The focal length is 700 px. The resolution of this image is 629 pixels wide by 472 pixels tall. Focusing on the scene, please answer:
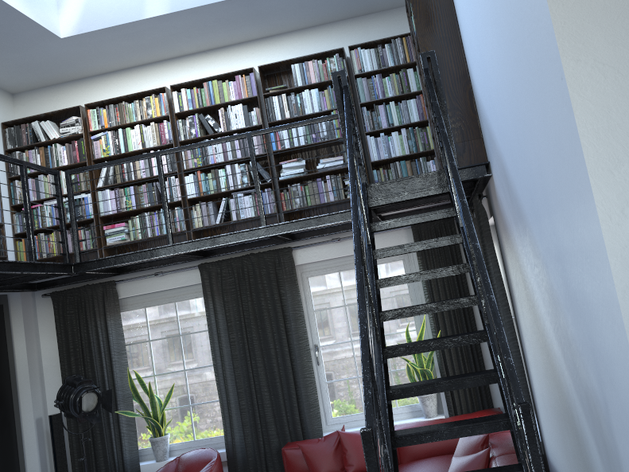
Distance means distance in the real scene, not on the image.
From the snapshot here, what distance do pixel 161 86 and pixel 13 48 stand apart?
4.72 feet

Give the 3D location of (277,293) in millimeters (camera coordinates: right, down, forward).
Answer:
(-345, 539, 6763)

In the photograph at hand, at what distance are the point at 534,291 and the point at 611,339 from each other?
1.53 m

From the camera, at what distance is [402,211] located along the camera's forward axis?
6585 mm

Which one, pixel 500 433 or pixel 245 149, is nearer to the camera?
pixel 500 433

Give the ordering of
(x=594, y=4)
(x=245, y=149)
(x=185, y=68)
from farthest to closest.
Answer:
(x=185, y=68), (x=245, y=149), (x=594, y=4)

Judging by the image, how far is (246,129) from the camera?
6796mm

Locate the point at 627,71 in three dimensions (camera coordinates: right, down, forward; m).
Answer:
(0.93, -0.49, 2.04)

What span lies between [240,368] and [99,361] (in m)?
1.40

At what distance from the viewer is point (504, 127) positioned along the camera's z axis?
3.57m

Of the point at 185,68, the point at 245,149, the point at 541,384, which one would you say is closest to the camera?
the point at 541,384

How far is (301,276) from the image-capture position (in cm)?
699

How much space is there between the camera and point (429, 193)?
14.8 feet

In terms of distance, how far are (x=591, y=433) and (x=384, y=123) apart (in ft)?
13.5

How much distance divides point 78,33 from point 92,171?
1.42 metres

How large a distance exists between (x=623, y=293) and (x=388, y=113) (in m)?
4.73

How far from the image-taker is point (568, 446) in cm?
364

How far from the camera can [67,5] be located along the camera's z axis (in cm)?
631

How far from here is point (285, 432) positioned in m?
6.66

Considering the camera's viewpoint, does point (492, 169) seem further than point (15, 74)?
No

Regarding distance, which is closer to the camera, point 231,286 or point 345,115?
point 345,115

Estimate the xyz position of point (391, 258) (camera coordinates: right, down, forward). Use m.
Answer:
(0.75, 0.21, 6.84)

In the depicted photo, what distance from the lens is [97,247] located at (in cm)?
692
